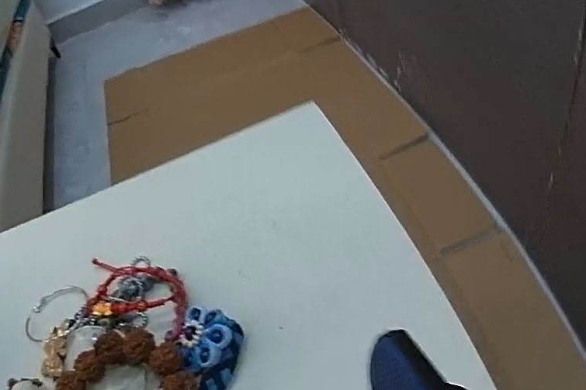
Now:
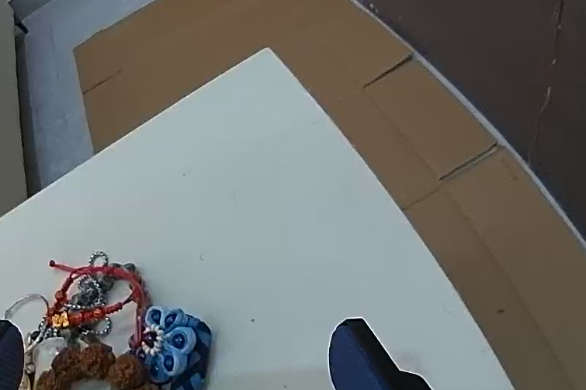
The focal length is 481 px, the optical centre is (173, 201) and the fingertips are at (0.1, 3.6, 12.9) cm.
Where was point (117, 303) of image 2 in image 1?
[159, 300]
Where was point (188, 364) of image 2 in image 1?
[221, 358]
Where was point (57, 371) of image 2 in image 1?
[98, 350]
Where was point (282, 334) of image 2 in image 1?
[311, 345]
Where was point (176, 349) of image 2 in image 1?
[213, 343]
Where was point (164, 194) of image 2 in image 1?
[208, 214]
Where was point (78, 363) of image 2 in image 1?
[121, 345]
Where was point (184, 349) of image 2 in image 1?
[220, 343]
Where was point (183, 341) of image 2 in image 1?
[220, 337]
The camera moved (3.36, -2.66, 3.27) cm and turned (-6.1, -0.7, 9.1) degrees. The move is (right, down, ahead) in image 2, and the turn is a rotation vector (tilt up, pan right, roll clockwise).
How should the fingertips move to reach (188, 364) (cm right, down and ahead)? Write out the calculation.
Same point in image 1: (221, 358)
Lens distortion: small
Corrected for the turn = (221, 358) rotated by (6.1, 0.7, -9.1) degrees = (245, 294)
Parallax in y = 294 - 364 = -70 px
Pixels from centre = 294 - 201 = 93 px
Depth = (focal length · move down - pixels from centre · move ahead) / parallax = (481 · (-2.66) - 93 · 3.27) / (-70) = (-1279.46 - 304.11) / (-70) = -1583.57 / (-70) = 22.6 cm
Right of the camera ≈ 0.7 cm
Down from the camera ≈ 8.0 cm
Offset = (right, down, depth) - fingertips = (0.7, 8.0, 22.6) - (0.1, 3.6, 12.9) = (0.6, 4.4, 9.7) cm
Would the fingertips close on that exact spot? no
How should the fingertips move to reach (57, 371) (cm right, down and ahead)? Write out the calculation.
Same point in image 1: (98, 350)
Lens distortion: too large to triangulate
Depth ≈ 23.5 cm
Right of the camera ≈ -6.1 cm
Down from the camera ≈ 8.8 cm
Offset = (right, down, depth) - fingertips = (-6.1, 8.8, 23.5) - (0.1, 3.6, 12.9) = (-6.2, 5.2, 10.6) cm
Would the fingertips close on that exact spot? no
